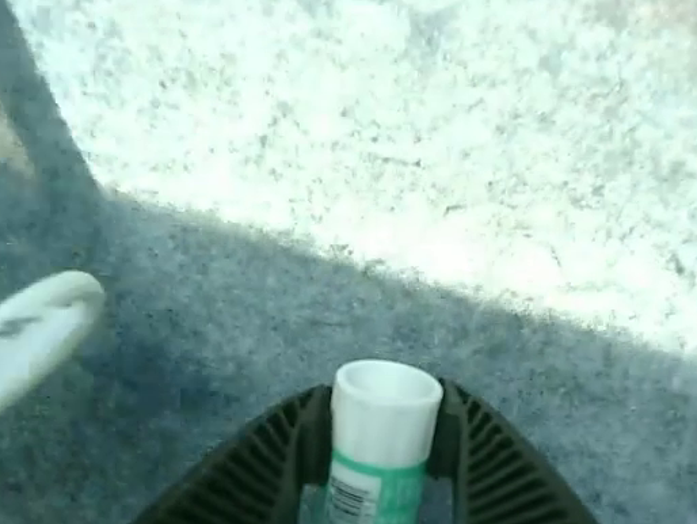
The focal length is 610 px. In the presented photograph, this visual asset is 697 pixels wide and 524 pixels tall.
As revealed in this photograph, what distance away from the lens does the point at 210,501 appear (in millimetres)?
93

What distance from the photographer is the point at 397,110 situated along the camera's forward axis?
15.4 cm

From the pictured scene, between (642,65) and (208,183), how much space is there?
112mm

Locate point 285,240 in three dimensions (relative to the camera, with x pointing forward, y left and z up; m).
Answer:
(0.166, 0.017, 0.006)

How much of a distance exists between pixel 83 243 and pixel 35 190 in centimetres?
1.8

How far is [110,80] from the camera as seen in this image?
0.163 m

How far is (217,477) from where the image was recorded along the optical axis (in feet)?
0.322

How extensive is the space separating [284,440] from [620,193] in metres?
0.102

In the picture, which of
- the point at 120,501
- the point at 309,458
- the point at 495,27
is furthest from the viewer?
the point at 120,501

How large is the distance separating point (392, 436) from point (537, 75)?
0.305 ft

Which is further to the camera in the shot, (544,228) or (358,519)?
(544,228)

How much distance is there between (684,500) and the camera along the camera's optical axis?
163mm

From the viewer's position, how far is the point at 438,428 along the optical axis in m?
0.120

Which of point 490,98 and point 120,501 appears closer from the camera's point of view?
point 490,98

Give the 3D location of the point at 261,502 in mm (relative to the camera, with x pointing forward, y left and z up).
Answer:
(95, 14, -37)

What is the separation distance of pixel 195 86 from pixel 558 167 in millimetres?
93

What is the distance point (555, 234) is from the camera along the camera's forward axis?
0.506 feet

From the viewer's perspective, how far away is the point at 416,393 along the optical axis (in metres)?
0.125

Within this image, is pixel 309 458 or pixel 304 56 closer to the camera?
pixel 309 458

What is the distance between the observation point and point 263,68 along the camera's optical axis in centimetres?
15.7

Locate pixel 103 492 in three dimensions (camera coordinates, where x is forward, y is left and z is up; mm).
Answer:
(192, 75, -71)

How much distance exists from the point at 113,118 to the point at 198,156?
0.024 m

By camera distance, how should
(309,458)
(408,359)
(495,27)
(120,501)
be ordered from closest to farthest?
(309,458), (495,27), (408,359), (120,501)
